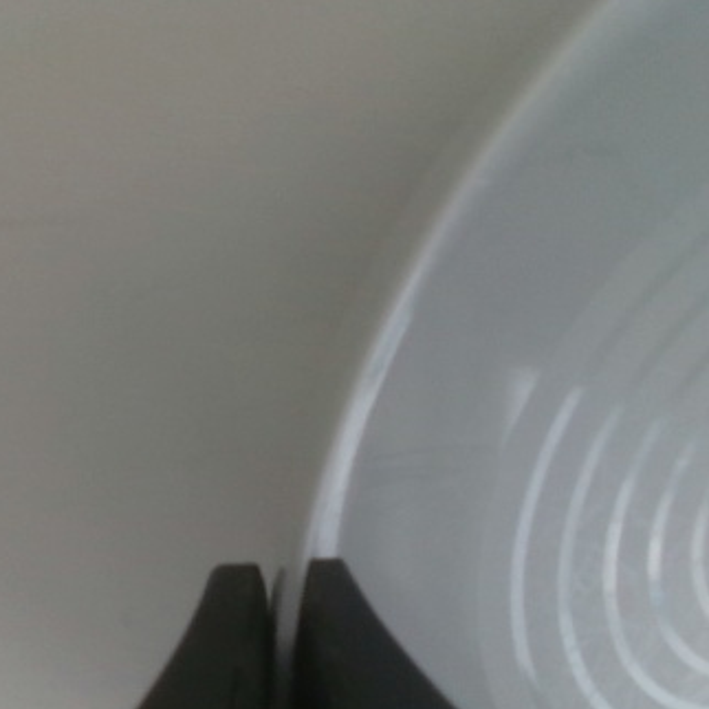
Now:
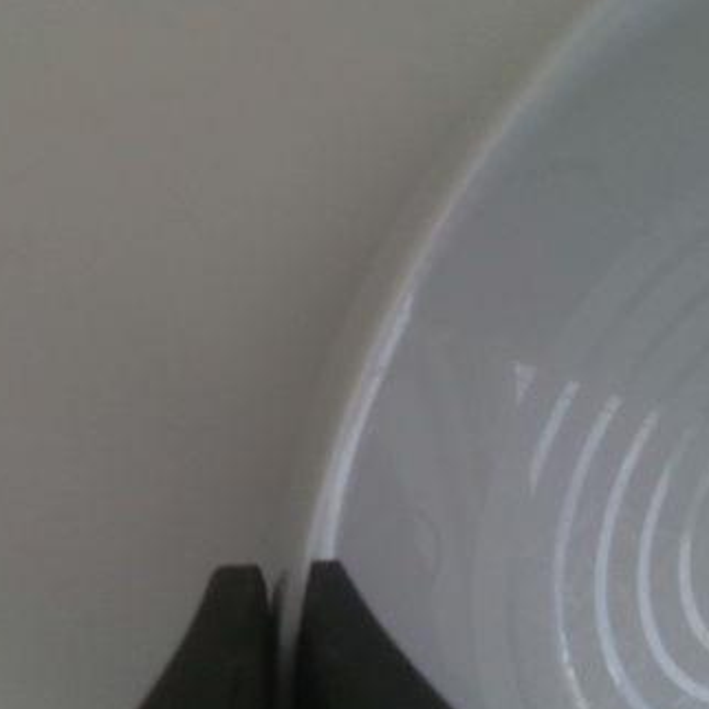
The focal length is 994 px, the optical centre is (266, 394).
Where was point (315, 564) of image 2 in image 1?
on the gripper
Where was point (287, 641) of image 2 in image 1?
on the gripper
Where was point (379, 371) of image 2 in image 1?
moved
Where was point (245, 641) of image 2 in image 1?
on the gripper
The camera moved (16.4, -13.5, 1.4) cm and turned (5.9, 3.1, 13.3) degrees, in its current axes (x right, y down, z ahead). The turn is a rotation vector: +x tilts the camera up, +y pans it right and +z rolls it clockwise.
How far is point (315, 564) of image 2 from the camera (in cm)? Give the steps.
In image 1: it moves with the camera, so can't triangulate
Depth by eye ≈ 11.6 cm
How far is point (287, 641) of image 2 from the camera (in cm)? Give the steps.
In image 1: it moves with the camera, so can't triangulate
Depth by eye ≈ 11.5 cm
